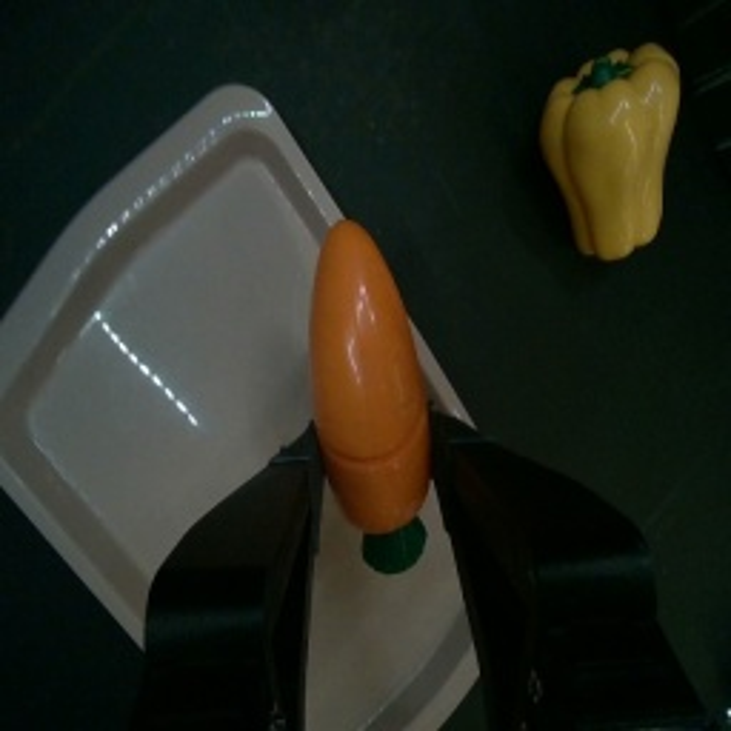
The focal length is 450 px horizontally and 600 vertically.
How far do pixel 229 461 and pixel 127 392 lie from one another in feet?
0.153

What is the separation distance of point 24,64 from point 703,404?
1.143 ft

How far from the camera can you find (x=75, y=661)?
0.192m

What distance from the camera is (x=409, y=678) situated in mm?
224

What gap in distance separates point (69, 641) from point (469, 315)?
0.210 m

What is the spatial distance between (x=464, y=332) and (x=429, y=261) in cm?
3.1

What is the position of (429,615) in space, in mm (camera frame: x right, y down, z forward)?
(31, 93, 223)

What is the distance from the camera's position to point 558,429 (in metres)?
0.234

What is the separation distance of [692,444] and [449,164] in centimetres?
18.2

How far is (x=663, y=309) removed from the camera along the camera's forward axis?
0.780ft

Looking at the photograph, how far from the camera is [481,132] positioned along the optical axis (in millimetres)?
211

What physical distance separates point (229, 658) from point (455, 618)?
0.181 m

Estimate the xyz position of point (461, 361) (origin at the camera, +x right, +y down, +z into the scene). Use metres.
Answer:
(0.046, -0.003, 0.221)

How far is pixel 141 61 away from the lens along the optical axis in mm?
183

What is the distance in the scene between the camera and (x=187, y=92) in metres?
0.186

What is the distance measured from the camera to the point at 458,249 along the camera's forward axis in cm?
21.5

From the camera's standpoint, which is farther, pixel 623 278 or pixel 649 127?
pixel 623 278

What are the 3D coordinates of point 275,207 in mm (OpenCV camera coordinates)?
(-38, -51, 188)

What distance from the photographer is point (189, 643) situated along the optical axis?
2.71 inches

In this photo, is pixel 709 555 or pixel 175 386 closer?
pixel 175 386
